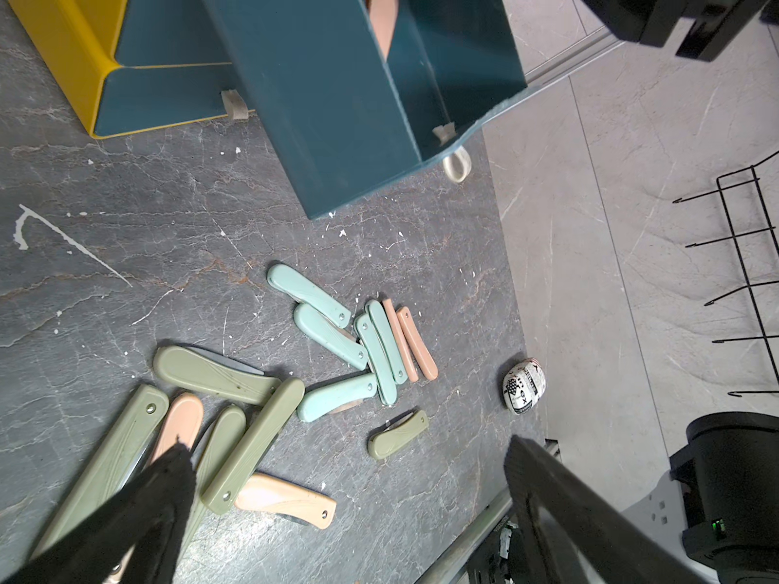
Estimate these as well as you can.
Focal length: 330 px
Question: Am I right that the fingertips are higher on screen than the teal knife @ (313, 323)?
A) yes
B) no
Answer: B) no

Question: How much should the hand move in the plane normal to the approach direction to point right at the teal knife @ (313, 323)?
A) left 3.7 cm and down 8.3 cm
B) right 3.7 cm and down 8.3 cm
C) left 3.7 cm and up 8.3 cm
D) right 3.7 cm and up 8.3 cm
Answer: A) left 3.7 cm and down 8.3 cm

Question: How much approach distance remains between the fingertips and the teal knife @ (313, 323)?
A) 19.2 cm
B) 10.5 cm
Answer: A) 19.2 cm

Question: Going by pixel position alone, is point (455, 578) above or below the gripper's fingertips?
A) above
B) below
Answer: B) below

